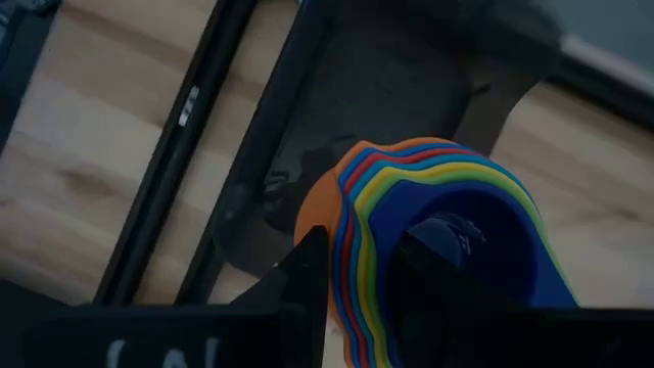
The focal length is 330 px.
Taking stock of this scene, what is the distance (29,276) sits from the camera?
10.10 inches

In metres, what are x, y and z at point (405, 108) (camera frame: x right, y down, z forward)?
(0.060, -0.062, 0.260)

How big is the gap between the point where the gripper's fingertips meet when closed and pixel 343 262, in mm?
19

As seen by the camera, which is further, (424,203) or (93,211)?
(93,211)

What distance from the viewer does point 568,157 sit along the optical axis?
26.7 cm

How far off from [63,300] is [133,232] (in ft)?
0.269

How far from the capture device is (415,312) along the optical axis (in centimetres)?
7.4

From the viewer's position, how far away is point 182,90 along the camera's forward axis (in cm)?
24.3

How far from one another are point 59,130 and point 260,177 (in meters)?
0.159

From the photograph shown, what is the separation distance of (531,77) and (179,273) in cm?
31.8

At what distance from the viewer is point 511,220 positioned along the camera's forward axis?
10.3 centimetres

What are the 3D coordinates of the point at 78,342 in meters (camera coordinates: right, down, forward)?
(-0.026, 0.016, 0.034)

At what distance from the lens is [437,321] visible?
0.205ft

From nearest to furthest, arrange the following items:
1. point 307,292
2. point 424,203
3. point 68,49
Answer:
point 307,292 → point 424,203 → point 68,49

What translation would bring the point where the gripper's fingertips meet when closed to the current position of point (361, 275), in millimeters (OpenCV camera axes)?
(-2, 4, -21)

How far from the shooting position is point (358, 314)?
3.60 inches

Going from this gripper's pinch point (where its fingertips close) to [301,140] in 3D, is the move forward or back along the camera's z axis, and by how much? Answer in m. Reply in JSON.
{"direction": "forward", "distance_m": 0.149}

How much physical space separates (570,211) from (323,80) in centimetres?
22.8

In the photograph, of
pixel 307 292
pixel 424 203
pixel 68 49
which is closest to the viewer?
pixel 307 292

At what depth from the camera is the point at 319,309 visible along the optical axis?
2.76 inches

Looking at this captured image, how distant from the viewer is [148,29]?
25.1cm

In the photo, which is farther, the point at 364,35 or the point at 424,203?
the point at 364,35

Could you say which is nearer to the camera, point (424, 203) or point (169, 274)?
point (424, 203)

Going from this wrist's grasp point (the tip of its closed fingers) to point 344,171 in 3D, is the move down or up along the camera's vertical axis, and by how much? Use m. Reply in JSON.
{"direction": "up", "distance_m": 0.024}

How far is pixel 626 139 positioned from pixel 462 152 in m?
0.260

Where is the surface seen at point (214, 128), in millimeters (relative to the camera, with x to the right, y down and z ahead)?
(-89, -46, 257)

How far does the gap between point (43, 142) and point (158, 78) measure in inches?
4.05
